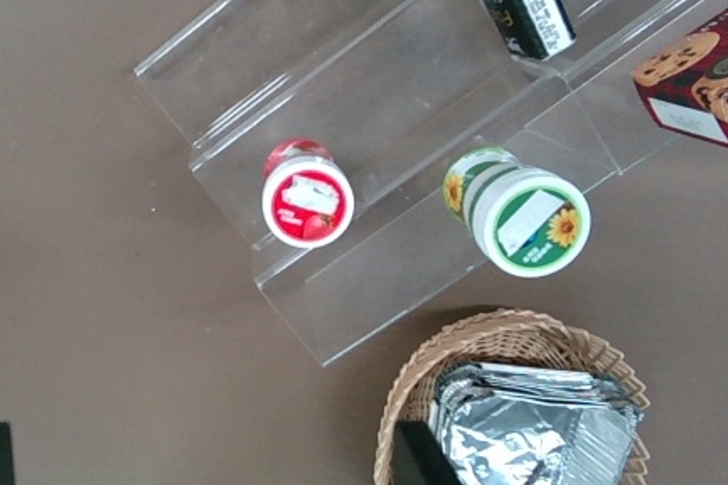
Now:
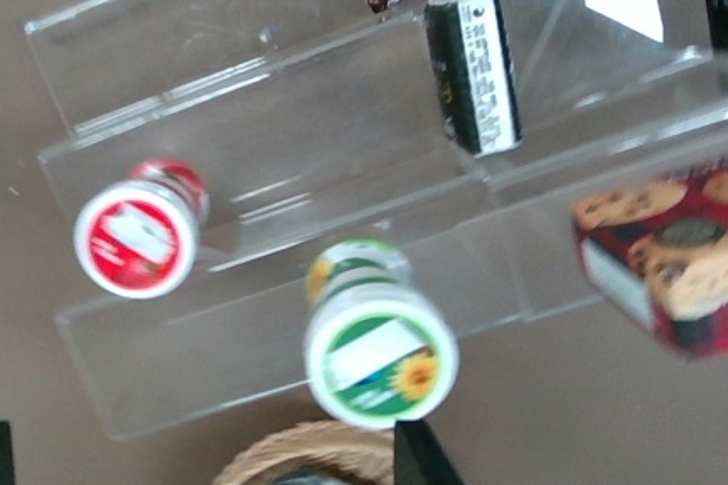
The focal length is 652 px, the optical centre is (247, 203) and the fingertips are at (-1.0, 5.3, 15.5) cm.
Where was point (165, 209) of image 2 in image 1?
[325, 171]
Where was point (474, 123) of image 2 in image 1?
[537, 35]
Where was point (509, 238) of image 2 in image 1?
[587, 116]
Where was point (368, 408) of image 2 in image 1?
[536, 261]
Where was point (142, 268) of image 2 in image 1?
[319, 221]
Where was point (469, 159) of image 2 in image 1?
[537, 64]
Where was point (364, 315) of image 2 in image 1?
[515, 194]
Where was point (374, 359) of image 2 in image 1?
[532, 223]
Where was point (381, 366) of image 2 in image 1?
[538, 226]
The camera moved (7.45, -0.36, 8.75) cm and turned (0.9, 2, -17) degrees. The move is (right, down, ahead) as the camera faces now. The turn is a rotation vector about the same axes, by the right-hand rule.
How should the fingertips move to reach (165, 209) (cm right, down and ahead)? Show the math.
Match in image 1: (325, 171)
Lens distortion: small
Without the rotation = (325, 171) rotated by (-0.9, -2, 17) degrees = (307, 202)
Disparity in x = 307 - 165 = 142 px
Pixels from centre = 307 - 247 = 60 px
Depth = (focal length × move right - pixels from centre × move ahead) / disparity = (652 × 7.45 - 60 × 8.75) / 142 = (4857.4 - 525) / 142 = 4332.4 / 142 = 30.5 cm
Right of the camera = (x - centre x) × depth / focal length = (165 - 247) × 30.5 / 652 = -3.8 cm
Down from the camera = (y - centre y) × depth / focal length = (209 - 203) × 30.5 / 652 = 0.3 cm
Offset = (right, down, depth) - fingertips = (-3.8, 0.3, 30.5) - (-1.0, 5.3, 15.5) = (-2.8, -5.0, 15.0) cm
Would closing now pinch that exact spot? no
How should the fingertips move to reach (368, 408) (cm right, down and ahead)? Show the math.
Match in image 1: (536, 261)
Lens distortion: small
Without the rotation = (536, 261) rotated by (-0.9, -2, 17) degrees = (480, 348)
Disparity in x = 480 - 368 = 112 px
Pixels from centre = 480 - 247 = 233 px
Depth = (focal length × move right - pixels from centre × move ahead) / disparity = (652 × 7.45 - 233 × 8.75) / 112 = (4857.4 - 2038.75) / 112 = 2818.65 / 112 = 25.2 cm
Right of the camera = (x - centre x) × depth / focal length = (368 - 247) × 25.2 / 652 = 4.7 cm
Down from the camera = (y - centre y) × depth / focal length = (408 - 203) × 25.2 / 652 = 7.9 cm
Offset = (right, down, depth) - fingertips = (4.7, 7.9, 25.2) - (-1.0, 5.3, 15.5) = (5.7, 2.6, 9.7) cm
Would closing now pinch that exact spot? no
